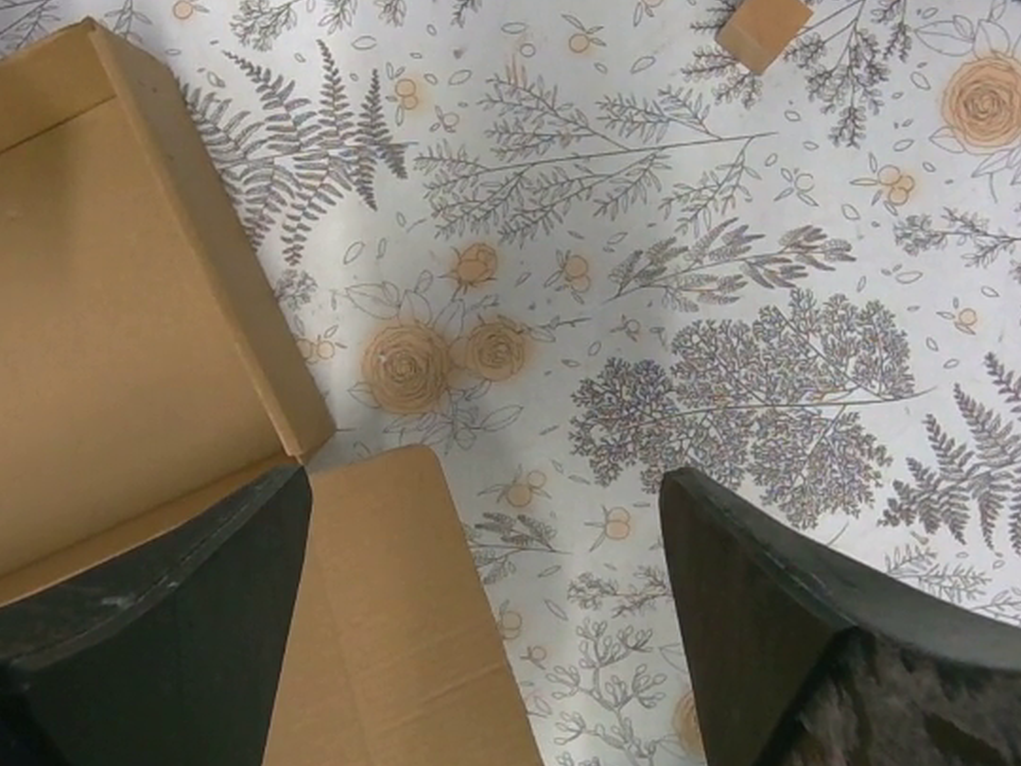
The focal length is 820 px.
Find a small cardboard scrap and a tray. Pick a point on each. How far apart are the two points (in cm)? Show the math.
Small cardboard scrap: at (762, 23), depth ≈ 32.8 cm
Tray: at (38, 354), depth ≈ 38.1 cm
Offset across the image ≈ 34.7 cm
Depth offset = 38.1 - 32.8 = 5.3 cm
Straight-line distance = √(offset across the image² + depth offset²) = √(34.7² + 5.3²) = 35.1 cm
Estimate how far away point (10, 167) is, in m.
0.37
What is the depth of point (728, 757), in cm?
11.0
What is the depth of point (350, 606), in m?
0.29
